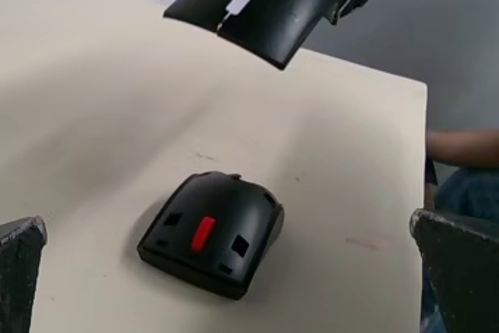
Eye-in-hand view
The physical width of the black mouse comes out to 5.6 cm.
The black mouse is at a depth of 26.5 cm.
